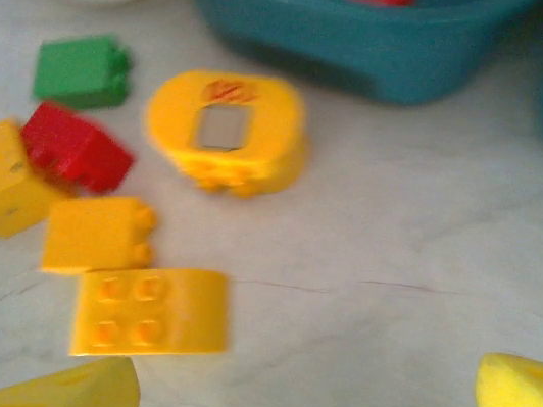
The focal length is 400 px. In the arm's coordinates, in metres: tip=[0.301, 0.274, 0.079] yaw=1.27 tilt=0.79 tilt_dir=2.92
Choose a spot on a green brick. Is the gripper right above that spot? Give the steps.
Green brick: pixel (80, 69)
Where the gripper would land: (320, 371)
Offset right in the picture ≈ -0.110 m
Offset up in the picture ≈ 0.136 m
Picture right, in the arm's axes = (cos(yaw), sin(yaw)) = (cos(1.27), sin(1.27)) = (0.296, 0.955)
Picture up, in the arm's axes = (-sin(yaw), cos(yaw)) = (-0.955, 0.296)
Move = offset right · picture right + offset up · picture up = -0.110 · (0.296, 0.955) + 0.136 · (-0.955, 0.296) = (-0.162, -0.065) m
New position = tip + move = (0.301, 0.274) + (-0.162, -0.065) = (0.139, 0.209) m
Length of the move = √((-0.162)² + (-0.065)²) = 0.175 m
Lined up (within 0.02 m)? 0.175 ≥ 0.02, so no
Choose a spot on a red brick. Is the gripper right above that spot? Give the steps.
Red brick: pixel (75, 148)
Where the gripper would land: (320, 371)
Offset right in the picture ≈ -0.094 m
Offset up in the picture ≈ 0.085 m
Picture right, in the arm's axes = (cos(yaw), sin(yaw)) = (cos(1.27), sin(1.27)) = (0.296, 0.955)
Picture up, in the arm's axes = (-sin(yaw), cos(yaw)) = (-0.955, 0.296)
Move = offset right · picture right + offset up · picture up = -0.094 · (0.296, 0.955) + 0.085 · (-0.955, 0.296) = (-0.109, -0.065) m
New position = tip + move = (0.301, 0.274) + (-0.109, -0.065) = (0.192, 0.209) m
Length of the move = √((-0.109)² + (-0.065)²) = 0.127 m
Lined up (within 0.02 m)? 0.127 ≥ 0.02, so no
